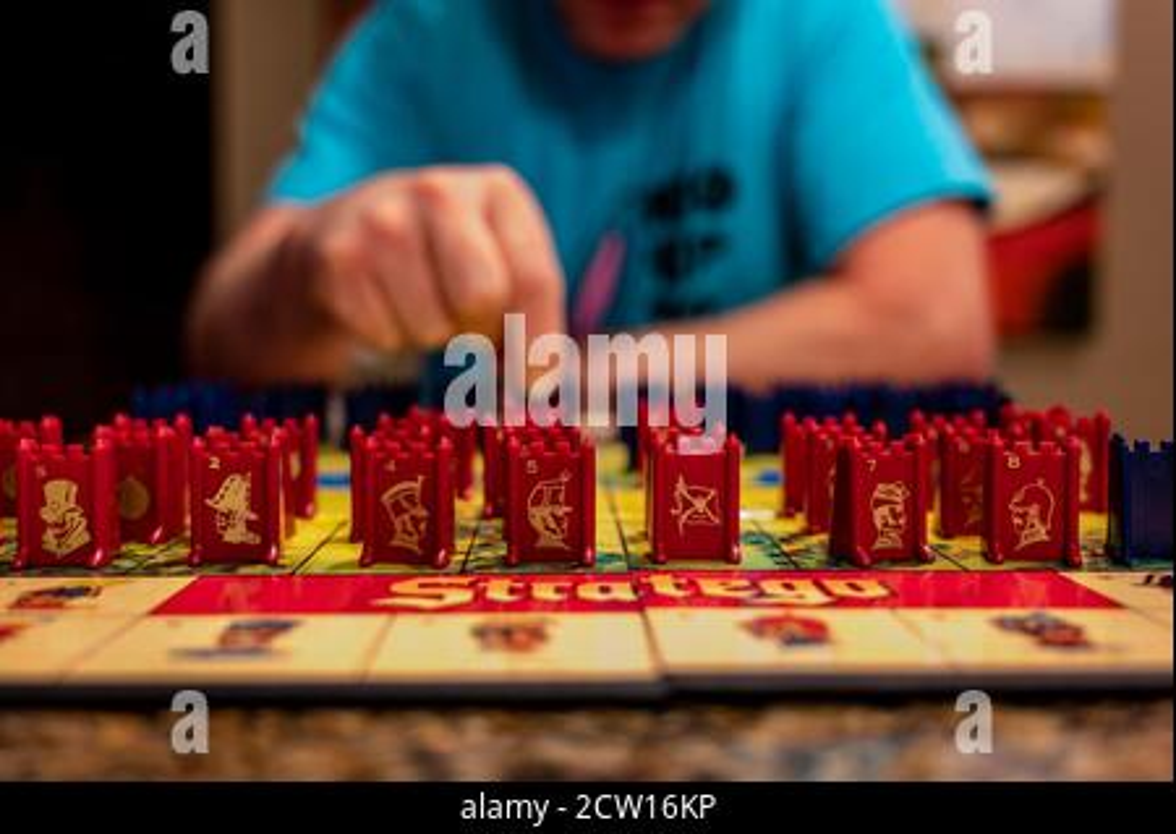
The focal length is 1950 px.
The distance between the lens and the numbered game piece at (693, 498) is 0.40 meters.
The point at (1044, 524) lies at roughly 0.39 meters from the camera.
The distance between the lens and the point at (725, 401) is 0.53 meters.
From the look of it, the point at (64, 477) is 0.40 meters from the camera.
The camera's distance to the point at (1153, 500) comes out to 0.39 meters.
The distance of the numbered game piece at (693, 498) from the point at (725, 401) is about 0.14 meters.
